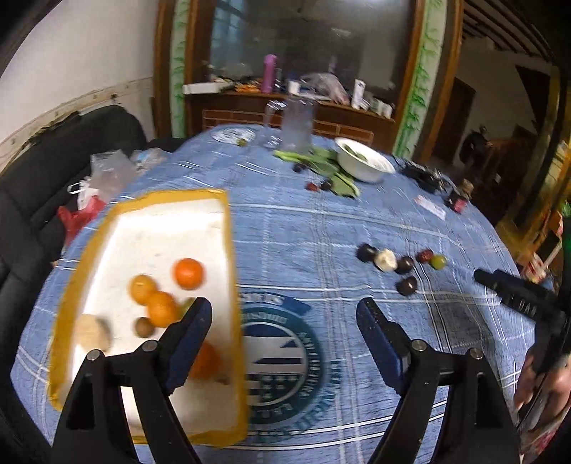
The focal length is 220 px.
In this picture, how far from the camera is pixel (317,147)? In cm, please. ~52.7 centimetres
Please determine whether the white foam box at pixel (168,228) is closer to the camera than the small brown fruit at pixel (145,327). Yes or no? no
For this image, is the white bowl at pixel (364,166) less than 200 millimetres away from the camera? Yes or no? no
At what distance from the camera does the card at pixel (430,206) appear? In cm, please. ~44.8 centimetres
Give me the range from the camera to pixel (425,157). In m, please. ~1.092 metres
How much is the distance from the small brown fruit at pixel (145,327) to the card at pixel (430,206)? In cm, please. ~58.8 centimetres
